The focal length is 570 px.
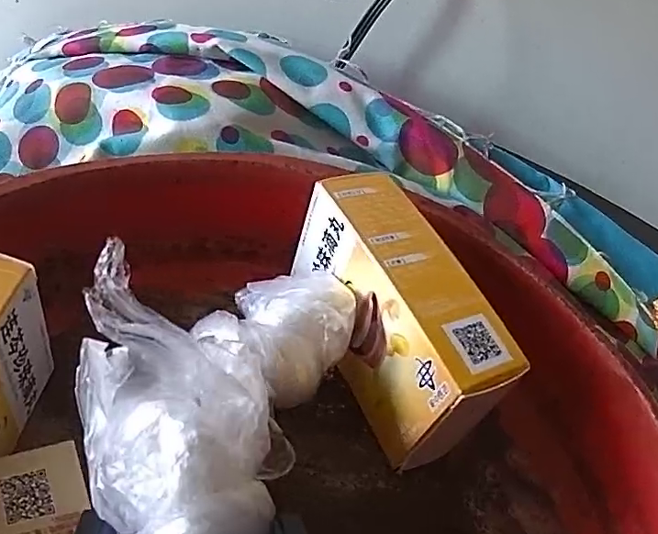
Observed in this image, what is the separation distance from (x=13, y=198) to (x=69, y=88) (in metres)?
0.11

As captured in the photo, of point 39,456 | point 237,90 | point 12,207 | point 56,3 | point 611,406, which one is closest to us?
point 39,456

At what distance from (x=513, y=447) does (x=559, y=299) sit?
58 mm

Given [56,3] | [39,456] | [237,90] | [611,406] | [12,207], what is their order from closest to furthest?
1. [39,456]
2. [12,207]
3. [611,406]
4. [237,90]
5. [56,3]

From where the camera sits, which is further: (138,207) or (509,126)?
(509,126)

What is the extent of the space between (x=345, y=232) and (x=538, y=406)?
0.11m

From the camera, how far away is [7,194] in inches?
6.59

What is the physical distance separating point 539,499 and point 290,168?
0.500ft

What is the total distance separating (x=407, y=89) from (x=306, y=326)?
0.810ft

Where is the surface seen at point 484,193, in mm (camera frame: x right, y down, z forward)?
(77, -38, 271)

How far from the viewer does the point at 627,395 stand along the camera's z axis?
7.43 inches

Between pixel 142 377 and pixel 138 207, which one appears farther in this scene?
pixel 138 207

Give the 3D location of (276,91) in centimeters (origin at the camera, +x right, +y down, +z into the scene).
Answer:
(-2.2, -8.8, 27.2)

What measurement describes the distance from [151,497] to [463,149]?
232 millimetres

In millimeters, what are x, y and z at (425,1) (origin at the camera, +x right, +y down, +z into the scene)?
(67, -164, 318)

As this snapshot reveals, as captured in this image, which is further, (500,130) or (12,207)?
(500,130)

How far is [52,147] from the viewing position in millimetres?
252

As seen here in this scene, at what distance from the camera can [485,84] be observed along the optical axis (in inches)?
13.60

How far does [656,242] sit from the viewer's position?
0.36 m

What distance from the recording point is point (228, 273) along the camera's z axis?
0.22m

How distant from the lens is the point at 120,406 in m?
0.11

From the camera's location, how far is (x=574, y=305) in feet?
0.68

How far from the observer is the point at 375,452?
7.08 inches
